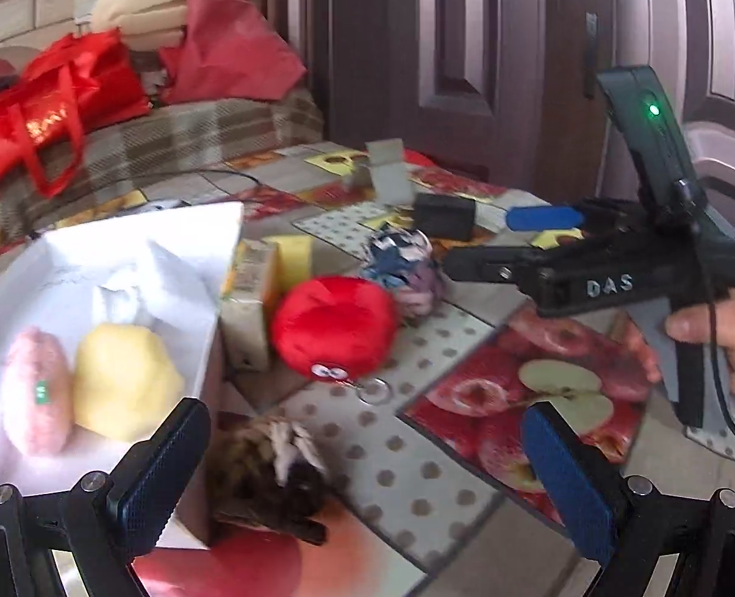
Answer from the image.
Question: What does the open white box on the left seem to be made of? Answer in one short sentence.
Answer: It seems to be made of cardboard.

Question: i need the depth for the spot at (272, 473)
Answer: 14.1 cm

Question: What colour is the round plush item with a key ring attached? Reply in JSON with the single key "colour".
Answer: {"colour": "red"}

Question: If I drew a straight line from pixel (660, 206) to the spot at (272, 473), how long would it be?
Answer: 20.1 cm

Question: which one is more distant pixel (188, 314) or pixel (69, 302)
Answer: Pixel (69, 302)

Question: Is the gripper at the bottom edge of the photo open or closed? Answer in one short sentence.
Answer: The gripper is open.

